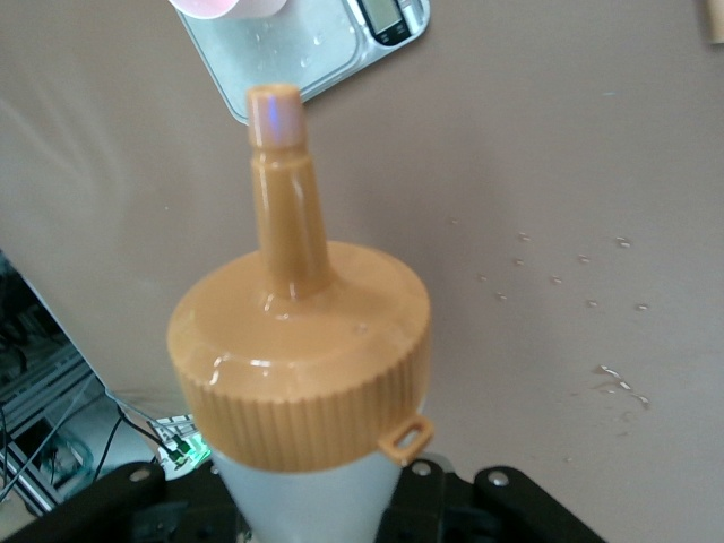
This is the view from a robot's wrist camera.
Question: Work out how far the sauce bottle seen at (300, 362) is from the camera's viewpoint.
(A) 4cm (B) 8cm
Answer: B

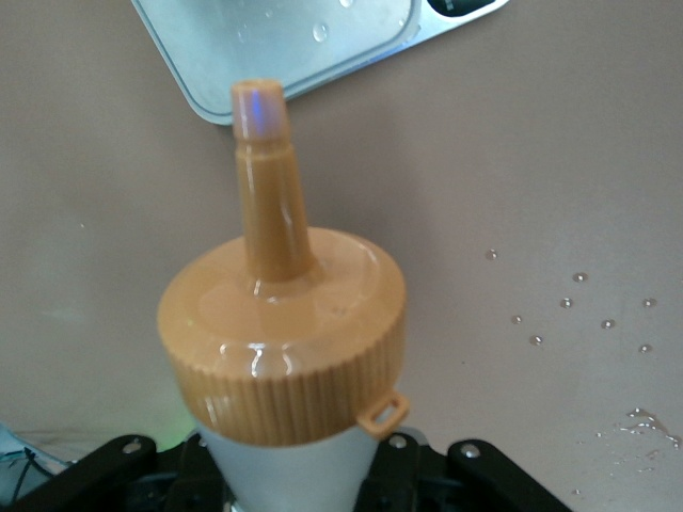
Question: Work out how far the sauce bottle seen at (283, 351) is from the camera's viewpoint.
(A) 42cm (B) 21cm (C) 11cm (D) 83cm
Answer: C

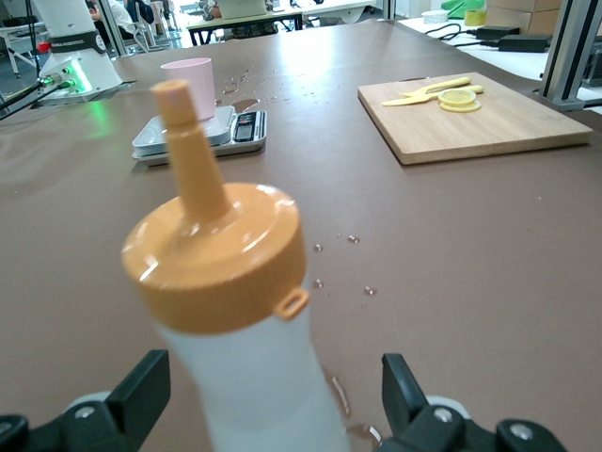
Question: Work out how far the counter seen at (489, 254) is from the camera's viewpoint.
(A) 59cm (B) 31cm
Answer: B

